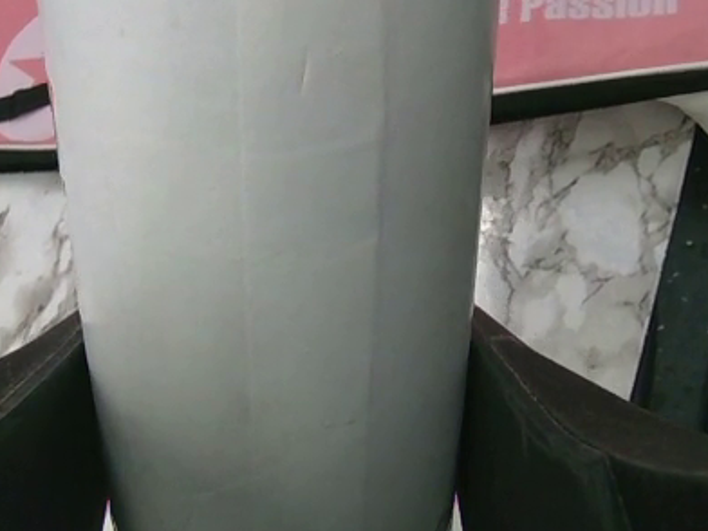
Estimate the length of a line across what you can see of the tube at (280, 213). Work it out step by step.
True span ≈ 5.3 cm
Edges: (69, 213), (479, 213)
Apparent span = 479 - 69 = 410 px
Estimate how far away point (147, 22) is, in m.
0.07
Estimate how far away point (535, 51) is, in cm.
32.9
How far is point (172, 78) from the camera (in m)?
0.07
